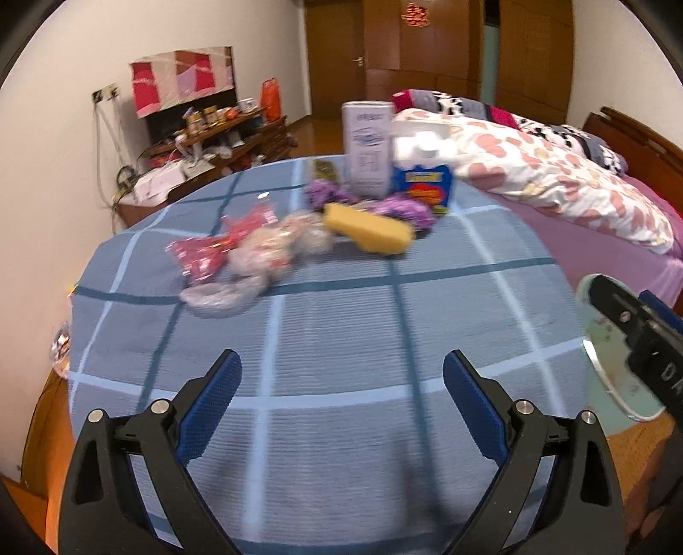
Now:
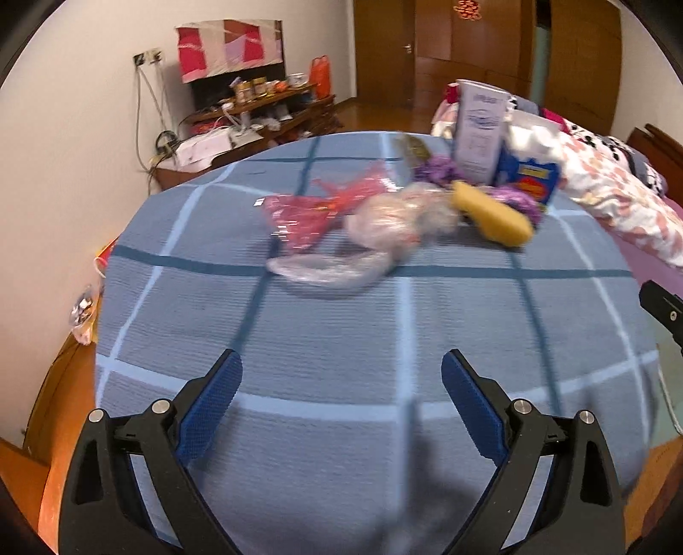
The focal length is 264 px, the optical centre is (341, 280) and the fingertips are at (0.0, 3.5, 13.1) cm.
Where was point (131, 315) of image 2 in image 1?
[91, 340]
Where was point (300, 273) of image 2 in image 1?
[198, 299]
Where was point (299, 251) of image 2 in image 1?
[201, 282]
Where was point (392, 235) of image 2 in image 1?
[259, 263]
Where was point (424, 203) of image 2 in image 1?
[296, 229]
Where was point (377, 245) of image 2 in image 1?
[249, 272]
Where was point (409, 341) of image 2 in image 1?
[274, 347]
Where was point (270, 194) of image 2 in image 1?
[186, 235]
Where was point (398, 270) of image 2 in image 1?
[273, 289]
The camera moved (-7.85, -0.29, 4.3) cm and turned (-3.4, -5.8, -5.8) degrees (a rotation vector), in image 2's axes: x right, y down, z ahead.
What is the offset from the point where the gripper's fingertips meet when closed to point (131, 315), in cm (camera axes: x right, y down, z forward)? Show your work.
Same point in image 1: (91, 340)
Lens distortion: too large to triangulate
Depth ≈ 16.4 cm
Right of the camera ≈ -17.3 cm
Down from the camera ≈ 2.9 cm
From the fingertips = (right, down, depth) − fingertips = (-17.3, 2.9, 16.4) − (0.0, 3.5, 13.1) = (-17.3, -0.6, 3.3) cm
Between the fingers? no
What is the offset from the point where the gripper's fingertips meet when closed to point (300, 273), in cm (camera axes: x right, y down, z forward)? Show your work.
Same point in image 1: (198, 299)
Lens distortion: too large to triangulate
Depth ≈ 18.4 cm
Right of the camera = (x − centre x) × depth / focal length = (300 − 341) × 18.4 / 264 = -2.9 cm
Down from the camera = (y − centre y) × depth / focal length = (273 − 280) × 18.4 / 264 = -0.5 cm
From the fingertips = (right, down, depth) − fingertips = (-2.9, -0.5, 18.4) − (0.0, 3.5, 13.1) = (-2.9, -4.0, 5.3) cm
Between the fingers? no
